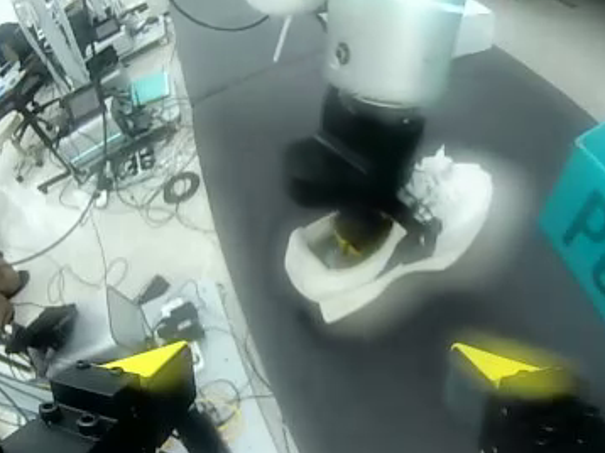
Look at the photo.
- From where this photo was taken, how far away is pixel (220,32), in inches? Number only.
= 36.9
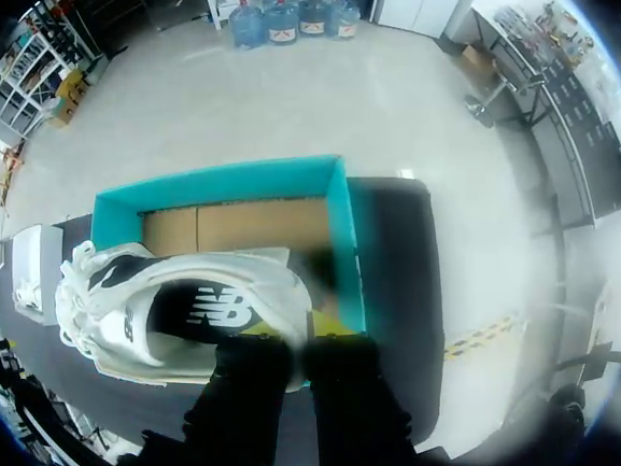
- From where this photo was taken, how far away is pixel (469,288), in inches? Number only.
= 45.8
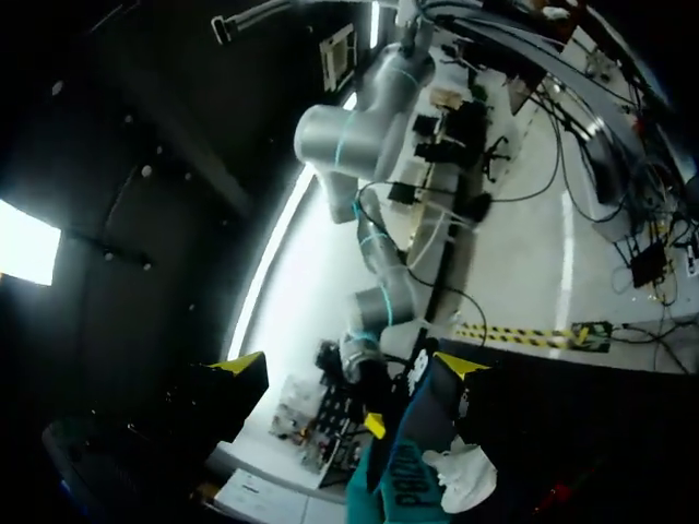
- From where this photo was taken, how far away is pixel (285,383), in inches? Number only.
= 118.2
